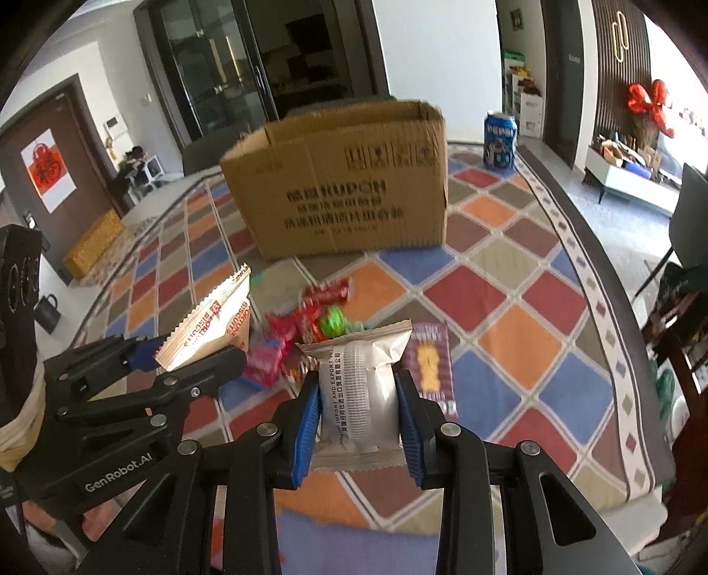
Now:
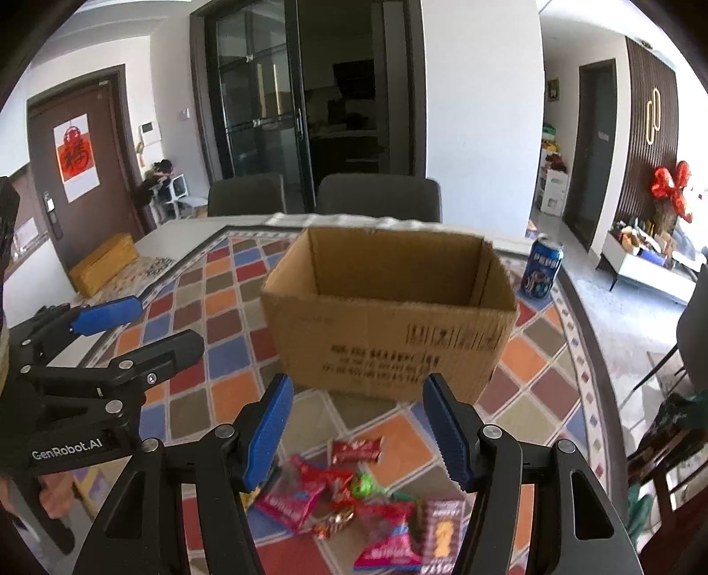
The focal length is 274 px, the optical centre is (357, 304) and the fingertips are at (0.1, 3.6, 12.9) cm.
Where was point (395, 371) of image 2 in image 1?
[350, 208]
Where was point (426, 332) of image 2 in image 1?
[363, 154]
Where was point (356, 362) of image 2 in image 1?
[312, 206]
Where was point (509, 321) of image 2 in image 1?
[435, 128]
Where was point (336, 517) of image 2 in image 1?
[307, 358]
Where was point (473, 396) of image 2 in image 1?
[437, 229]
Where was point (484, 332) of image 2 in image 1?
[416, 144]
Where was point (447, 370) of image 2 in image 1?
[397, 196]
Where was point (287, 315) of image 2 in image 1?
[246, 174]
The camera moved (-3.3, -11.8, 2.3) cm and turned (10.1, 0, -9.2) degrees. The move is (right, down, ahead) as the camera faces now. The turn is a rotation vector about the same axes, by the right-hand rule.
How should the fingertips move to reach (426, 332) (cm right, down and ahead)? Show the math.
In image 1: (363, 154)
Lens distortion: too large to triangulate
Estimated depth ≈ 21.7 cm
Right of the camera ≈ 5.6 cm
Down from the camera ≈ 2.3 cm
From the fingertips = (right, down, depth) − fingertips = (5.6, 2.3, 21.7) − (0.1, 3.6, 12.9) = (5.5, -1.3, 8.8) cm
Between the fingers? no
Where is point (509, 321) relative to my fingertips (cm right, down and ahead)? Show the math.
In image 1: (435, 128)
Lens distortion: too large to triangulate
Estimated depth ≈ 19.3 cm
Right of the camera ≈ 12.0 cm
Down from the camera ≈ 1.3 cm
From the fingertips = (right, down, depth) − fingertips = (12.0, 1.3, 19.3) − (0.1, 3.6, 12.9) = (11.9, -2.3, 6.4) cm
Between the fingers? no
